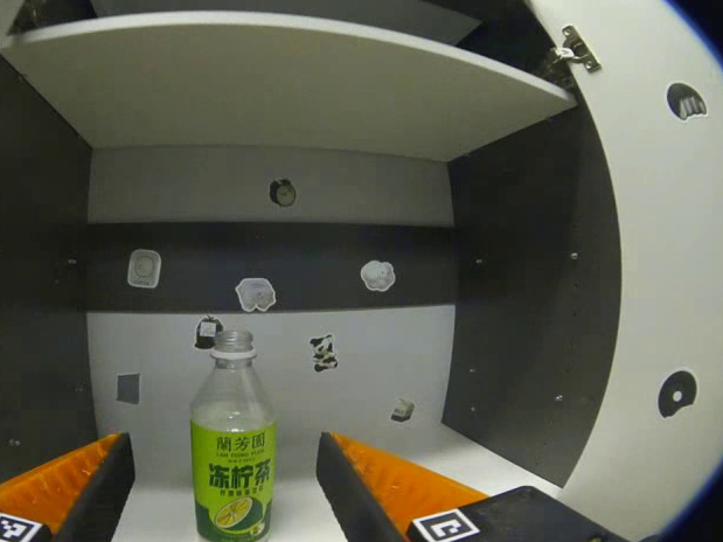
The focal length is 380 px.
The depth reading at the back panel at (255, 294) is 40 cm.
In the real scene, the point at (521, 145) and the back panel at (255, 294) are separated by 36 cm, point to point.
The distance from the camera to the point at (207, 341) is 37 cm.
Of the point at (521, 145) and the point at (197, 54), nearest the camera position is the point at (197, 54).
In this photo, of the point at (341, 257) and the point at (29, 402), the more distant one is the point at (341, 257).
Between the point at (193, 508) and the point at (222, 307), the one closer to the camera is the point at (193, 508).
